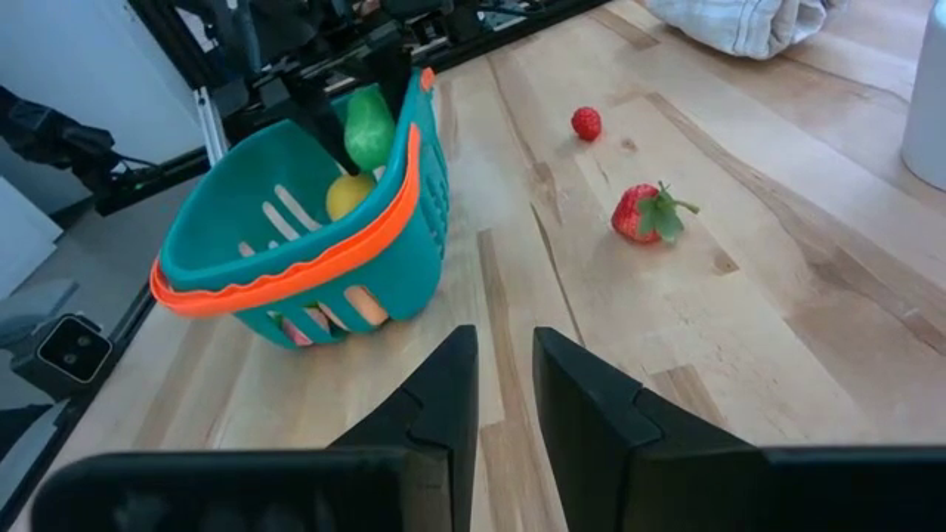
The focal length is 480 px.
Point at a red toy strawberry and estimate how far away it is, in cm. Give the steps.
Position in the image: (645, 220)
Edge pixels: (622, 195), (677, 233)
Size in the image = √((677 − 622)² + (233 − 195)²) = 67 px
Real size ≈ 3.7 cm
Distance from the camera = focal length × real size / size in the image = 480 × 3.7 / 67 = 26.5 cm
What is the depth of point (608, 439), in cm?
6.8
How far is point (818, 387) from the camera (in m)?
0.19
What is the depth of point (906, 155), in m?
0.25
